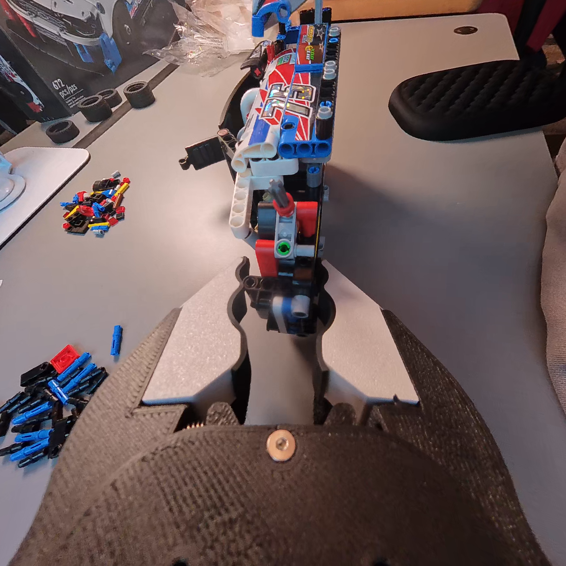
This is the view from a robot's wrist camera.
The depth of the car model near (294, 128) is 10 cm.
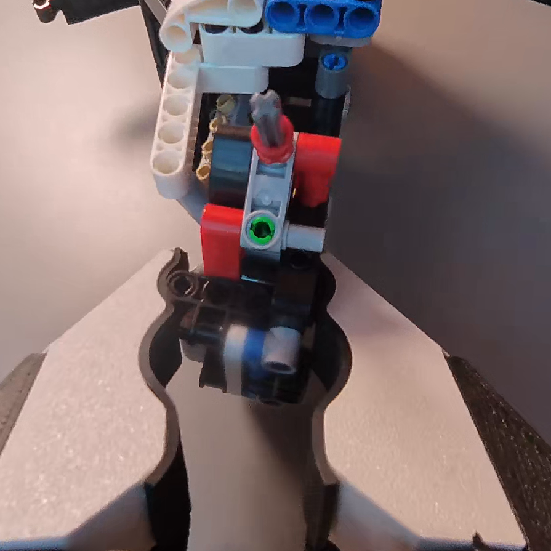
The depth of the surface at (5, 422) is 8 cm.
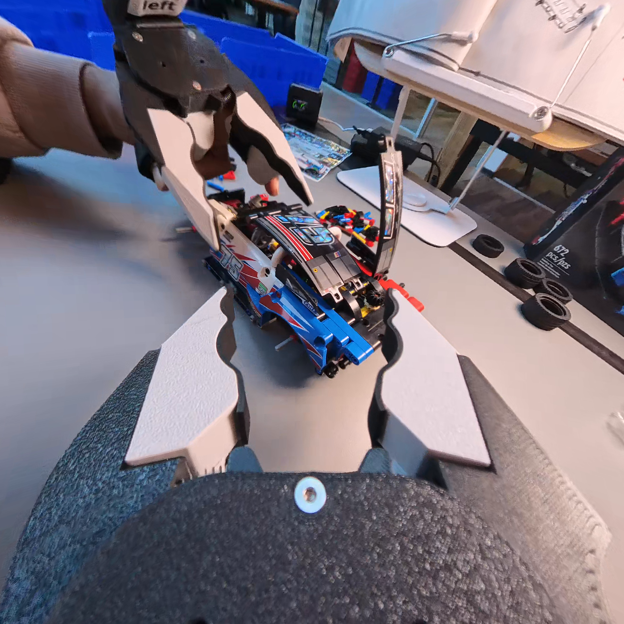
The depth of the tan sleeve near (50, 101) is 21 cm.
